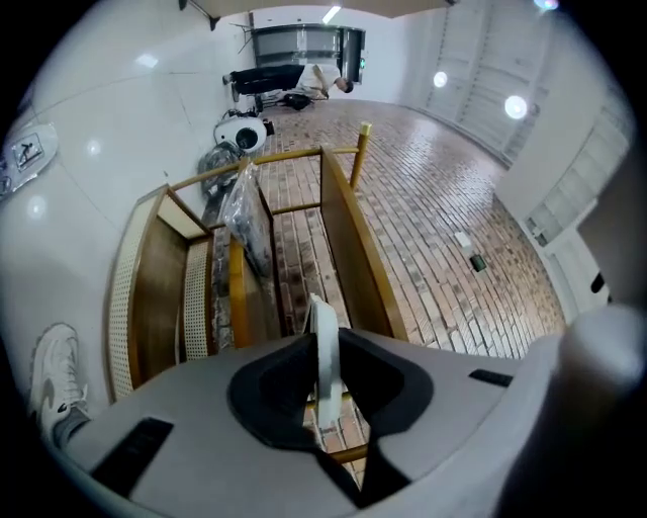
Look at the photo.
- What distance is the point at (289, 223) from the camera at?
A: 451 mm
B: 726 mm
- B
- How do the point at (243, 269) and the point at (420, 335) compare, which is closer to the camera?
A: the point at (420, 335)
B: the point at (243, 269)
- B
- How far does the point at (229, 328) lie from the point of view of this shot?
A: 236 mm
B: 61 mm
C: 466 mm
D: 120 mm
- C
- Distance from camera: which is greater, the point at (372, 153) or the point at (435, 257)?
A: the point at (372, 153)
B: the point at (435, 257)
- A
